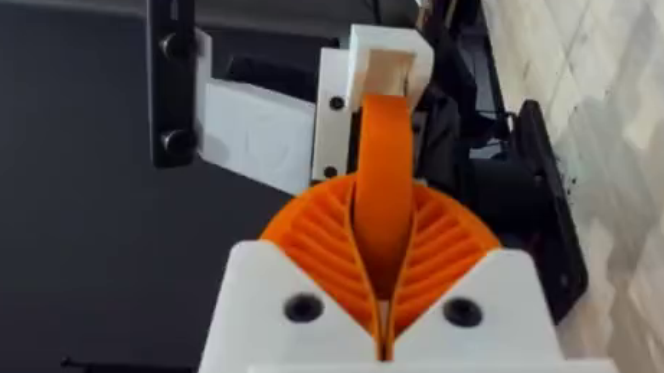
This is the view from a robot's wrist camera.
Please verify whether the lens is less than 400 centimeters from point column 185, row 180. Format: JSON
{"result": true}
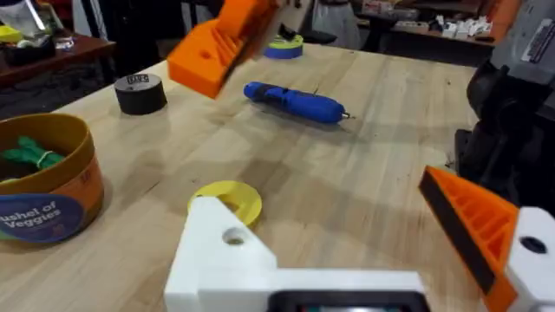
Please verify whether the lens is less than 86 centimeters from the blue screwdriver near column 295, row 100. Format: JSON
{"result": true}
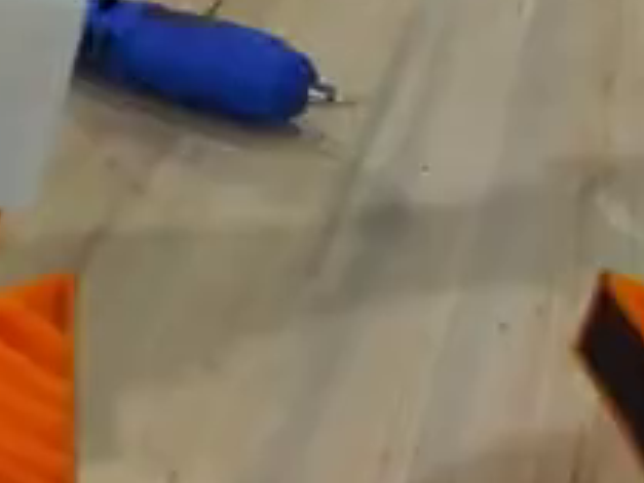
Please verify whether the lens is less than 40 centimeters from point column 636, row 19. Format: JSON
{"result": false}
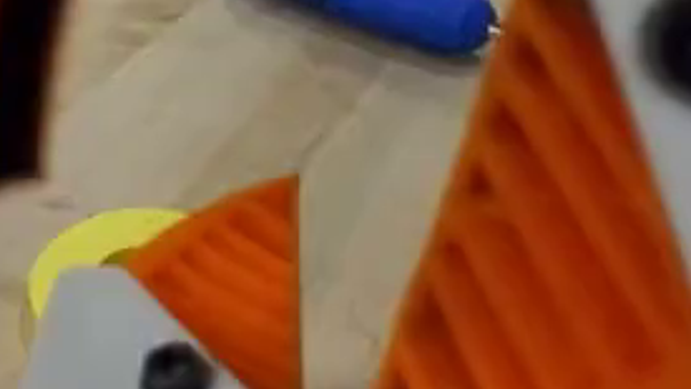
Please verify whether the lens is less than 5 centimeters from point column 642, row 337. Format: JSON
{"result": false}
